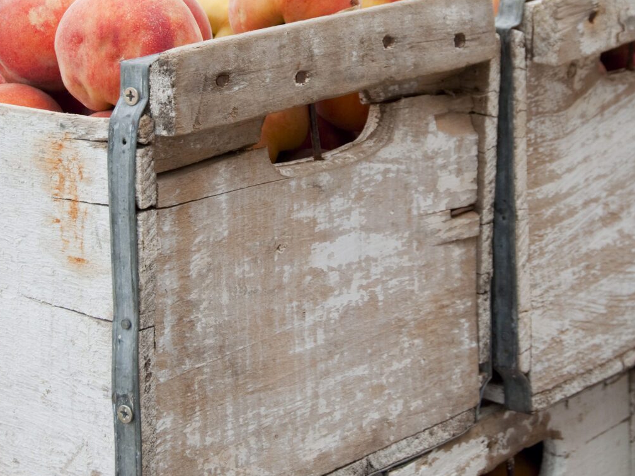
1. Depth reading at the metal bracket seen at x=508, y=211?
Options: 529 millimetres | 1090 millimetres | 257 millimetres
1090 millimetres
